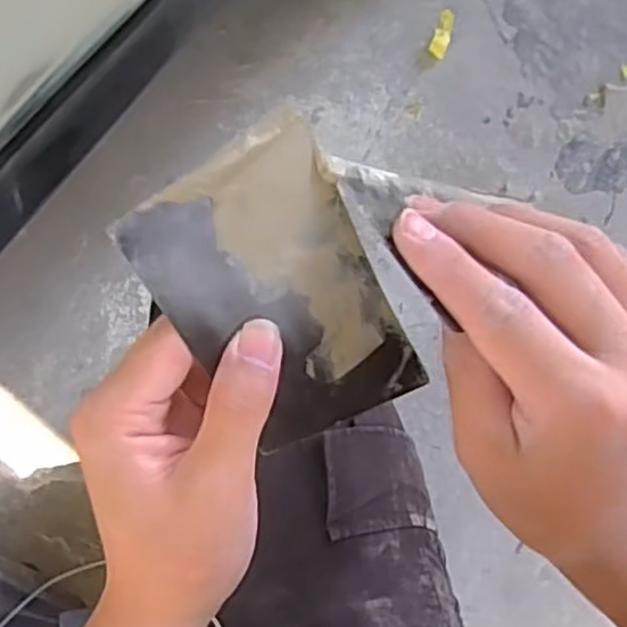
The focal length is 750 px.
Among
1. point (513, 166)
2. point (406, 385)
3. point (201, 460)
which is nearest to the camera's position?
point (201, 460)

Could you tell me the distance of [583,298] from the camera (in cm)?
25.2

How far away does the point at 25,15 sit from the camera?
0.452 m

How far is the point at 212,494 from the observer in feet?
0.834

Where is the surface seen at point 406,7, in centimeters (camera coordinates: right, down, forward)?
(10.2, -33.9, 90.8)

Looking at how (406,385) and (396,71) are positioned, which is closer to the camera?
(406,385)

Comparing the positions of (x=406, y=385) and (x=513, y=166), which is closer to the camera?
(x=406, y=385)

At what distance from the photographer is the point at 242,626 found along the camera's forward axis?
0.481 metres

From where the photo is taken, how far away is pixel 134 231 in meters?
0.241

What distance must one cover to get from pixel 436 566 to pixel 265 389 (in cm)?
32.7

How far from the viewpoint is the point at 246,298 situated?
0.266 m

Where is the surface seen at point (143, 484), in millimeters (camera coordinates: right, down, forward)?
(-60, 61, 256)

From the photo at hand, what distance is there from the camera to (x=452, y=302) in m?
0.253

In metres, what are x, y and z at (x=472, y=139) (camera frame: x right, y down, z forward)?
(0.175, -0.189, 0.886)

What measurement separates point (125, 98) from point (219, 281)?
1.333 ft

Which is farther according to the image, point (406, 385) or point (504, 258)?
point (406, 385)

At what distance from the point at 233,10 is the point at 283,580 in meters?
0.677

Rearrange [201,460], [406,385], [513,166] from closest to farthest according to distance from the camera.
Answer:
[201,460]
[406,385]
[513,166]

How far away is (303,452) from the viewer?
0.513 metres

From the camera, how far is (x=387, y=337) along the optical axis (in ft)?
0.983

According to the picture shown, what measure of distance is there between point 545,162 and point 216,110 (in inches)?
14.72

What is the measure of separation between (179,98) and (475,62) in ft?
1.103

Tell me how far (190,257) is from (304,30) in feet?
2.346
